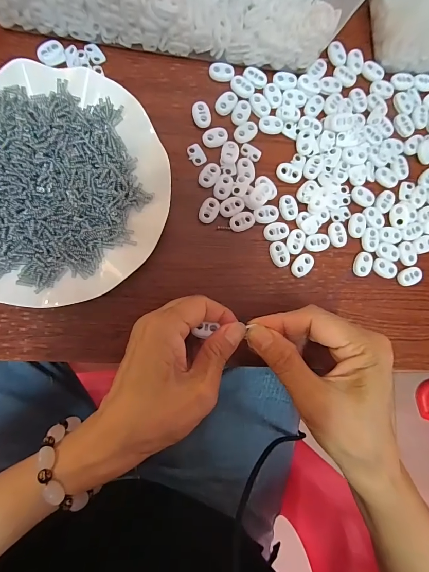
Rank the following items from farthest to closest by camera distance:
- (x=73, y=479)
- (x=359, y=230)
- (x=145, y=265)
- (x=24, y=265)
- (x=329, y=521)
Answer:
(x=329, y=521) → (x=359, y=230) → (x=145, y=265) → (x=24, y=265) → (x=73, y=479)

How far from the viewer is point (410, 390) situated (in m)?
0.89

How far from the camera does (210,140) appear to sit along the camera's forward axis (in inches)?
11.32

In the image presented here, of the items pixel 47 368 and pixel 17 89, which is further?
pixel 47 368

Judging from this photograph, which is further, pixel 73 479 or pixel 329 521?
pixel 329 521

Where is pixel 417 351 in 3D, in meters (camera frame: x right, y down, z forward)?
(0.186, 0.061, 0.311)

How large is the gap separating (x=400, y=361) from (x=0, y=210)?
368 mm

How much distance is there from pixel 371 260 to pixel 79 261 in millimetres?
253

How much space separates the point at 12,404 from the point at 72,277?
0.653ft

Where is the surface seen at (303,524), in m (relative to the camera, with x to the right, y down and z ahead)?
(0.107, 0.290, 0.395)

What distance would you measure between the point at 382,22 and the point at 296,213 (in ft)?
0.63

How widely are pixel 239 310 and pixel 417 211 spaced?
19.1 centimetres

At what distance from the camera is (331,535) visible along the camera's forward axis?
34.1 centimetres

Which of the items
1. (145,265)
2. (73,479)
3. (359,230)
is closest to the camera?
(73,479)

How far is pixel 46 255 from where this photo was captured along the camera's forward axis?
240 mm

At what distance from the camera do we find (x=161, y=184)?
25.8 centimetres

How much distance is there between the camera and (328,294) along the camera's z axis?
0.30 m

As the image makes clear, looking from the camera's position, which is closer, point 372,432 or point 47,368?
point 372,432

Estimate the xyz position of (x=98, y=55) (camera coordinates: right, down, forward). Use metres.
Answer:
(-0.101, -0.200, 0.278)

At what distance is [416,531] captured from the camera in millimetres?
237

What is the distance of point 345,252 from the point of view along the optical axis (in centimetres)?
30.6

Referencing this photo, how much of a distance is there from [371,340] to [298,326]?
0.04 metres

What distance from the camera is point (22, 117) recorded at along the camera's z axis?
24.1 cm
